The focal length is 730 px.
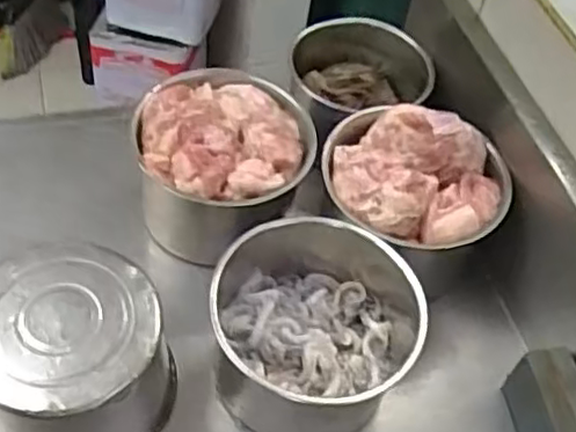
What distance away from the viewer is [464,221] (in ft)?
2.225

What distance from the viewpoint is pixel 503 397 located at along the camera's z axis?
679 millimetres

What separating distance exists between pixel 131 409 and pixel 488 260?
38.3cm

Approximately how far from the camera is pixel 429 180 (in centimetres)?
70.0

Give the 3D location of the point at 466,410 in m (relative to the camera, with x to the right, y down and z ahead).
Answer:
(0.167, 0.182, 0.683)

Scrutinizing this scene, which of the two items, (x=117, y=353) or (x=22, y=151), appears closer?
(x=117, y=353)

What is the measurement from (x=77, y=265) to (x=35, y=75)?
2.027 m

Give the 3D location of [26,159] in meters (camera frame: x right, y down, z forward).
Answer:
(-0.305, -0.066, 0.843)

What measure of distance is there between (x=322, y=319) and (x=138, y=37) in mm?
1404

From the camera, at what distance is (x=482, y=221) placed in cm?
70.6

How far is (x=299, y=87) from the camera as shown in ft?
2.620

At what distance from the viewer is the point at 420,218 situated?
68.5 cm

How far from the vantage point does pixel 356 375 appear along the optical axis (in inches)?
25.77

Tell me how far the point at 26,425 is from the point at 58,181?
32.3 centimetres

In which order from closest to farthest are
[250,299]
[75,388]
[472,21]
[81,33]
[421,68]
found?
[75,388], [250,299], [472,21], [421,68], [81,33]

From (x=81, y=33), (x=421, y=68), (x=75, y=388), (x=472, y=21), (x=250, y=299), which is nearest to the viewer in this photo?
(x=75, y=388)

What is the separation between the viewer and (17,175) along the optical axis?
2.734ft

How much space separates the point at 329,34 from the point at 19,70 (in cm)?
186.2

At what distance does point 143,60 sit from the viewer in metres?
1.950

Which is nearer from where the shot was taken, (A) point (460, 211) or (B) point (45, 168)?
(A) point (460, 211)

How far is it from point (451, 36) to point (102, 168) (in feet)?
1.412

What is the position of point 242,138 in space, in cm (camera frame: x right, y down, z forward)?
(-4.4, -7.4, 70.6)

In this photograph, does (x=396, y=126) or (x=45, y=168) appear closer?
(x=396, y=126)
